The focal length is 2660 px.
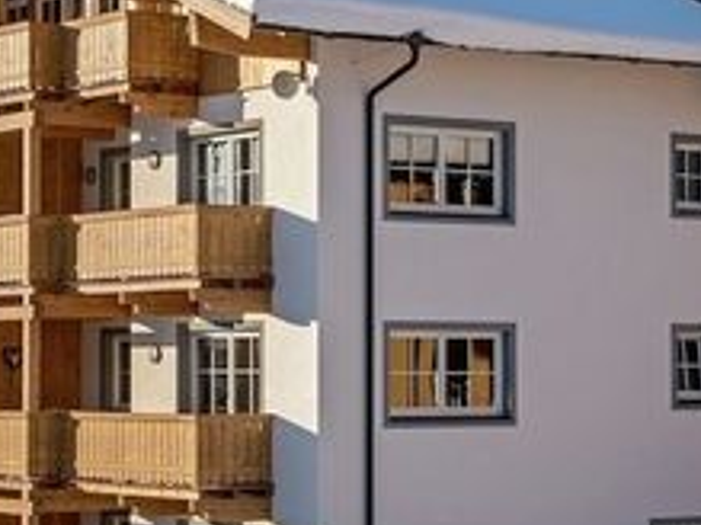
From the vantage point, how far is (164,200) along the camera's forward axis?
110 feet

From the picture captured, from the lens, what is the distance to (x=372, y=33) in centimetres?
2993

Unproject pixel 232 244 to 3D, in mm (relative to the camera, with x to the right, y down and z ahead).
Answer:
(-1375, -205, 30928)

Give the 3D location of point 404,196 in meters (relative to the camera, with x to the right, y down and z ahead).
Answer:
(0.64, -0.77, 31.41)

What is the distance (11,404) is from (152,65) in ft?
23.1

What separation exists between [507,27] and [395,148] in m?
1.95

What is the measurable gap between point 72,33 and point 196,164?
229 centimetres

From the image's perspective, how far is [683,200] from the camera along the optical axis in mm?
34231

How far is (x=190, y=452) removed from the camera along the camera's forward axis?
30.7 m

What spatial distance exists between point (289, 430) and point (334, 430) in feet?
2.08

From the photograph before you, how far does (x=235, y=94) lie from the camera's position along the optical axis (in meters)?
32.2

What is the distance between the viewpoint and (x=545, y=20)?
31.5 m

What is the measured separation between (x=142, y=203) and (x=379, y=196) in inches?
170

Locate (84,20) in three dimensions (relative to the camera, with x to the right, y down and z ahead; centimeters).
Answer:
(-332, -301, 3310)

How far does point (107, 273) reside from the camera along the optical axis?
32.3 m

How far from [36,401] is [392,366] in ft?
16.5

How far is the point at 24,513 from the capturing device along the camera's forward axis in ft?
109

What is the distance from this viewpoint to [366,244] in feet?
101
